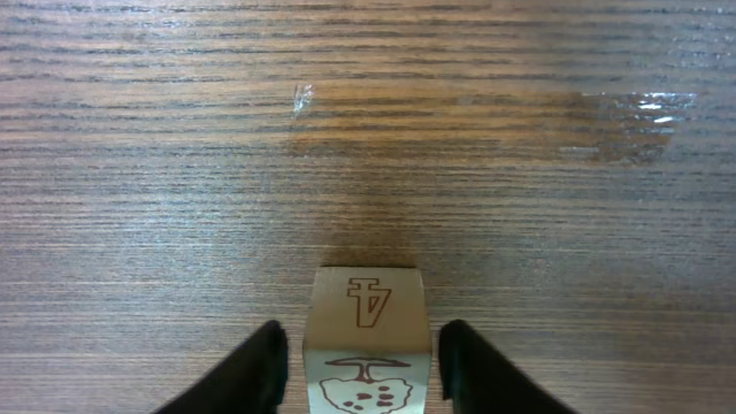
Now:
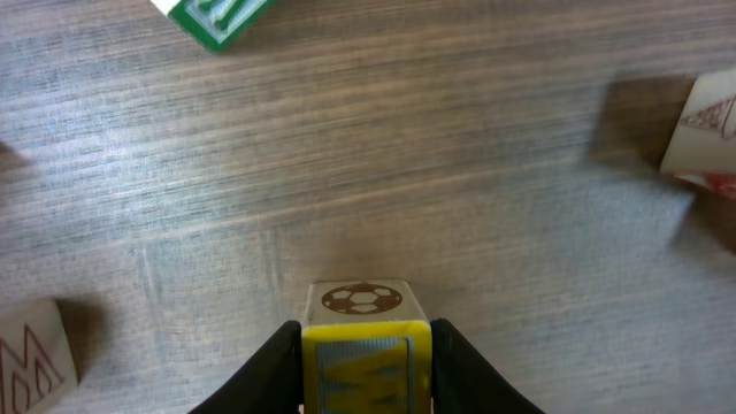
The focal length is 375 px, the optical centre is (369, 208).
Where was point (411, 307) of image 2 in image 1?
moved
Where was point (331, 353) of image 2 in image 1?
moved
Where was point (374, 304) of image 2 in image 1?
moved
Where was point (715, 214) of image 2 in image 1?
out of view
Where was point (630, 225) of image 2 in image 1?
out of view
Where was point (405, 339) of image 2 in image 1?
moved
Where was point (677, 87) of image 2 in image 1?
out of view
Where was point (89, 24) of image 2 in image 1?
out of view
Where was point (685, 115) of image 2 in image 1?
out of view
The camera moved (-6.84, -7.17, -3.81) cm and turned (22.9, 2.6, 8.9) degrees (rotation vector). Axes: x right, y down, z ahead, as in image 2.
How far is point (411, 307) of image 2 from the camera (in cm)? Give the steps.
Same point in image 1: it moved, so can't triangulate
Depth ~ 9.0 cm
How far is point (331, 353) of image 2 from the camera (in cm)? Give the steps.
Same point in image 1: it moved, so can't triangulate
Depth ~ 8.0 cm
